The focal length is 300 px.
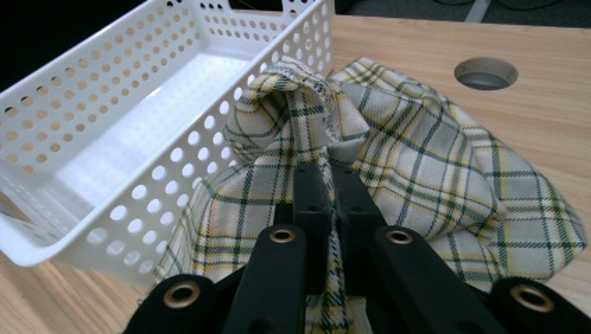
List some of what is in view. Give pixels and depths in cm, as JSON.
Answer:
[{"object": "white perforated basket", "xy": [105, 139], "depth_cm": 32.2}]

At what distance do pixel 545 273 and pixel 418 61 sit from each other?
236mm

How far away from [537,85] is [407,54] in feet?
0.379

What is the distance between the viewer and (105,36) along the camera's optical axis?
304 mm

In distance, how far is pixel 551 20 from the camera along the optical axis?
1253mm

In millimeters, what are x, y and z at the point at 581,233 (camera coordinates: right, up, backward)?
(116, -27, -121)

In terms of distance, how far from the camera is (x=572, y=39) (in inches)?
10.85

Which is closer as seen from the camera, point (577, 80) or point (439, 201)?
point (439, 201)

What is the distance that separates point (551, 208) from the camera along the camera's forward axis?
126 mm

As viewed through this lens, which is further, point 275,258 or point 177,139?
point 177,139

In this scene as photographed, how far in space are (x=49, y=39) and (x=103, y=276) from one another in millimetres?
1004

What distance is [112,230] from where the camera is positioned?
160 mm

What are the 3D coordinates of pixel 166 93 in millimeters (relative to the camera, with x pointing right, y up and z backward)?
(-151, 86, -355)

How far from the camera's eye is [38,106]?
277mm

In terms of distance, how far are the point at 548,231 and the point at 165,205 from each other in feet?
0.635

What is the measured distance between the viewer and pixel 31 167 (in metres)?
0.287

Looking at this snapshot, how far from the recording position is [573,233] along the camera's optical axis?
120 mm

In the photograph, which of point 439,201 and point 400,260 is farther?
point 439,201
